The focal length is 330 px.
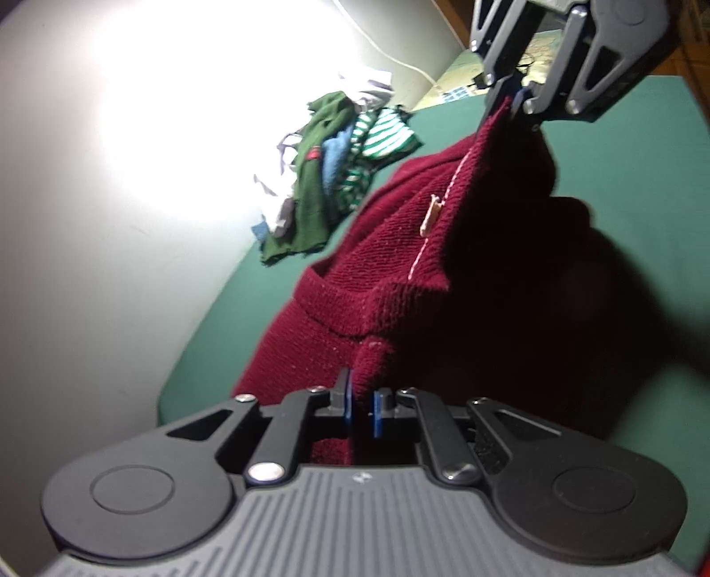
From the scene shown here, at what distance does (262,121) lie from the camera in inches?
26.56

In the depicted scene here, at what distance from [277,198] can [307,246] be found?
4.59 inches

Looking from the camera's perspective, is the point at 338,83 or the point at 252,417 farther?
the point at 338,83

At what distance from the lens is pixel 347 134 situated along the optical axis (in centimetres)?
50.5

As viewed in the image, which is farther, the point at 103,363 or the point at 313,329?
the point at 103,363

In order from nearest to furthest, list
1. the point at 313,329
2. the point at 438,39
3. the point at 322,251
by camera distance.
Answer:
1. the point at 313,329
2. the point at 322,251
3. the point at 438,39

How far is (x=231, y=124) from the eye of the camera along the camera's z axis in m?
0.628

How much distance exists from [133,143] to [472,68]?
3.397ft

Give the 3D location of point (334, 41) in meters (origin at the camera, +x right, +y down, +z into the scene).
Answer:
(-0.091, -0.732, 0.743)

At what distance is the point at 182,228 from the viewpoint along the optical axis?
604 millimetres

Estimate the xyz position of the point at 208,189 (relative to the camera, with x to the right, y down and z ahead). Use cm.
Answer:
(-33.7, -22.7, 62.7)

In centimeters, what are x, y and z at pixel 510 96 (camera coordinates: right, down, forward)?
(7.4, -10.2, 13.5)

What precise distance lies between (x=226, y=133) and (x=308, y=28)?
1.349ft

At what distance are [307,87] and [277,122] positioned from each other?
13.8 cm

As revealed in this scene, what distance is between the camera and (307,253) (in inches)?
20.39

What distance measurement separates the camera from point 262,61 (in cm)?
63.4

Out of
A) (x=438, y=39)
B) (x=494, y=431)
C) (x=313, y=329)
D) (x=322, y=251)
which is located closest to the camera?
(x=494, y=431)

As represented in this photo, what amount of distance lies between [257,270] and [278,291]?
0.132 meters

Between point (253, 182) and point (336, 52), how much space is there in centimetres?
47.2

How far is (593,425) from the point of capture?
160 mm

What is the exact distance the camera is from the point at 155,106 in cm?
50.7

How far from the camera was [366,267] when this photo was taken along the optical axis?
167 mm

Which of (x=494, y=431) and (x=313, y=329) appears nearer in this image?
(x=494, y=431)
